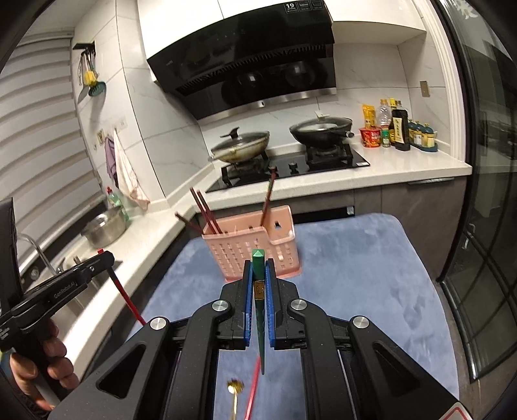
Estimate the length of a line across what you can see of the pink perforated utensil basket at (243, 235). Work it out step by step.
True size ≈ 17.9 cm
Opposite edges: (213, 256), (294, 239)
Apparent size = √((294 − 213)² + (256 − 239)²) = 83 px
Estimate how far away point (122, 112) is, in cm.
68.0
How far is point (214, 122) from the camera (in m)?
1.22
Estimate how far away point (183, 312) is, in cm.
41.8
